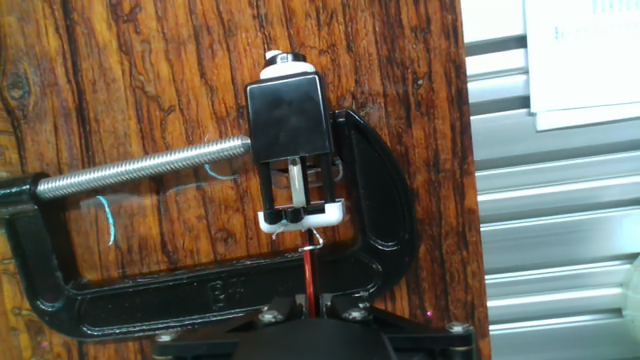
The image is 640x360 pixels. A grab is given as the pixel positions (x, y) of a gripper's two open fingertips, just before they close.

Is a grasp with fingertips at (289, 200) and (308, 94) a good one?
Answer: No

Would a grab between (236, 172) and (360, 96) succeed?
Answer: Yes

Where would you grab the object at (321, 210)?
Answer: [[240, 143], [353, 127]]

